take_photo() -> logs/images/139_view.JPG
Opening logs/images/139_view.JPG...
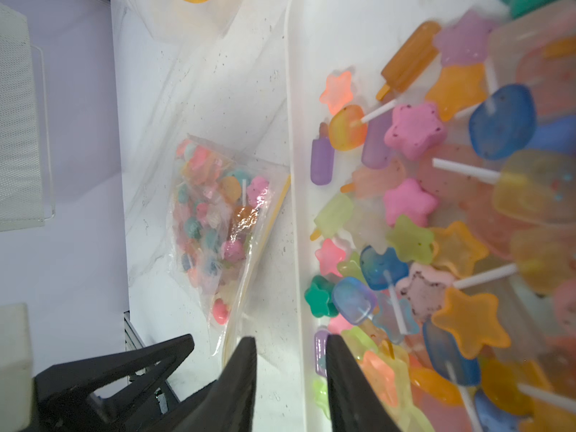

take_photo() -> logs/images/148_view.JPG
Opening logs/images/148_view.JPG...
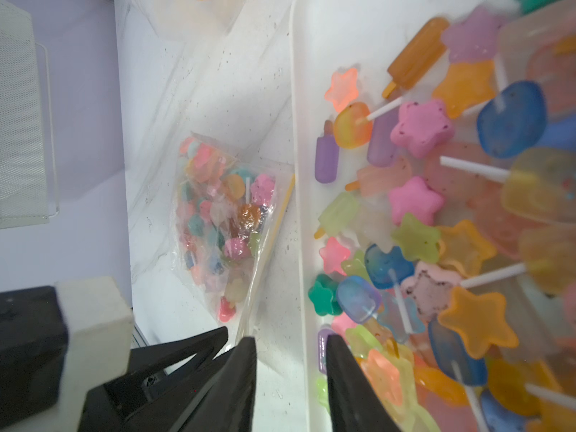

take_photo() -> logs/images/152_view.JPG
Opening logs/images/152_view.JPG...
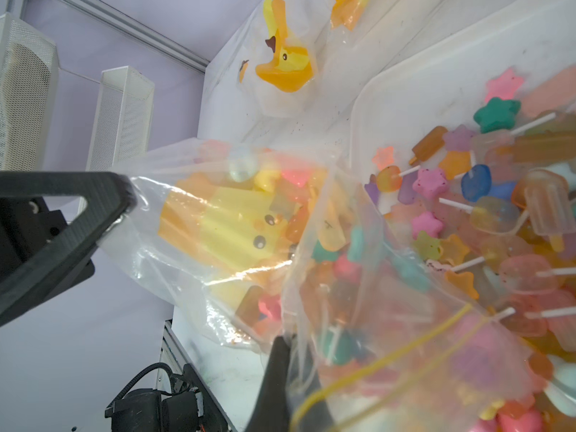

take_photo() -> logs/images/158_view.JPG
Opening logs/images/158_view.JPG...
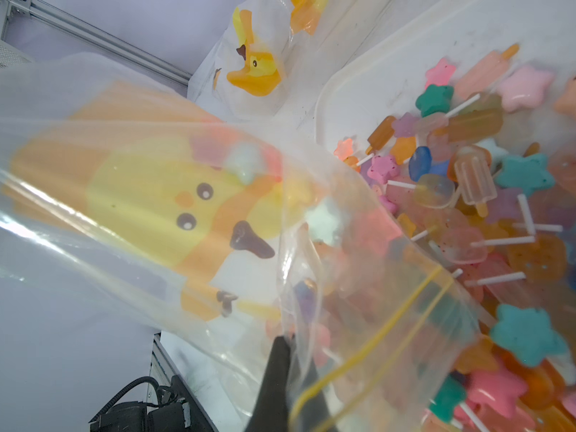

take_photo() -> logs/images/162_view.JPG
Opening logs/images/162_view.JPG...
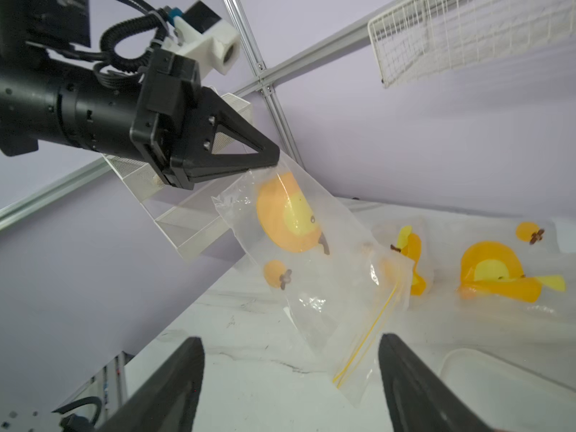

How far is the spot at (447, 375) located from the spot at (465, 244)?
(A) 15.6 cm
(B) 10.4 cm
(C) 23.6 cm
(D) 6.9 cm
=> (C) 23.6 cm
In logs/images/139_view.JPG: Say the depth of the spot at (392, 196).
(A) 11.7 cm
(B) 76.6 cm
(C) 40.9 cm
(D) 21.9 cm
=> (A) 11.7 cm
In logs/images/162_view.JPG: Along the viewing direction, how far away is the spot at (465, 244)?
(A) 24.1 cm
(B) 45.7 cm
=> (B) 45.7 cm
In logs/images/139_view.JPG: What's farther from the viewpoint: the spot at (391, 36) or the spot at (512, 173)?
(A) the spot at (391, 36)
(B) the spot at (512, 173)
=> (A) the spot at (391, 36)
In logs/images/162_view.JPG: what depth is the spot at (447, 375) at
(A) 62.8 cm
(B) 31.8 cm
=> (B) 31.8 cm
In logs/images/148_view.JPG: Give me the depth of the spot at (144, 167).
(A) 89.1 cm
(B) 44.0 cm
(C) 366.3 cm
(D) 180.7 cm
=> (B) 44.0 cm
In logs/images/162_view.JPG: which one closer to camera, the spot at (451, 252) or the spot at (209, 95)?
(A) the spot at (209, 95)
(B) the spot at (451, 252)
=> (A) the spot at (209, 95)
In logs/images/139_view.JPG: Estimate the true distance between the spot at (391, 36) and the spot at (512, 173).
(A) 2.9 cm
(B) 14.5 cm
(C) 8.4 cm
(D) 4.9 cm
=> (C) 8.4 cm
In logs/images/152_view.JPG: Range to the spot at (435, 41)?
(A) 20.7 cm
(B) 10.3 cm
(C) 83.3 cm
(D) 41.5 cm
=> (A) 20.7 cm
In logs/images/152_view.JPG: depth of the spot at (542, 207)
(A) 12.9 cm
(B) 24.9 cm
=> (A) 12.9 cm
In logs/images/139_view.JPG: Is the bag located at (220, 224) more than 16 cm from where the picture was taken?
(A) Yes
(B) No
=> (A) Yes
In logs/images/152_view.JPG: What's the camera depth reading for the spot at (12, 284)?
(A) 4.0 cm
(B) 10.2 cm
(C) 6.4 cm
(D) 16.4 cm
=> (B) 10.2 cm
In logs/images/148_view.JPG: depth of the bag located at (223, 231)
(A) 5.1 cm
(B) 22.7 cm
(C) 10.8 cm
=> (B) 22.7 cm
